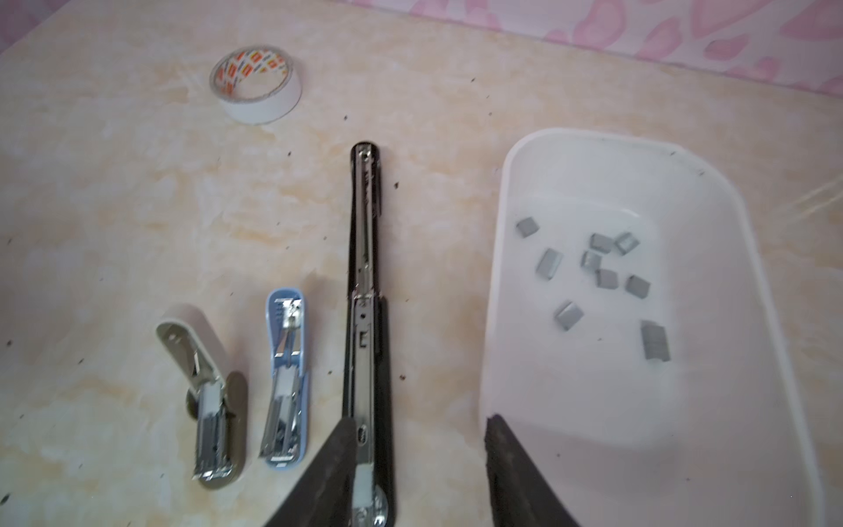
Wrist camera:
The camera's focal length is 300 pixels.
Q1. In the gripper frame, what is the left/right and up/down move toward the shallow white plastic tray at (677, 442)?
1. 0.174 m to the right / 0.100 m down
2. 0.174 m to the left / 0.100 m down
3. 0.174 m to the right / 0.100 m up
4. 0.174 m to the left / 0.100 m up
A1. 1

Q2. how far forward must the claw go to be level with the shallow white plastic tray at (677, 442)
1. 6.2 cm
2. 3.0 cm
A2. 1

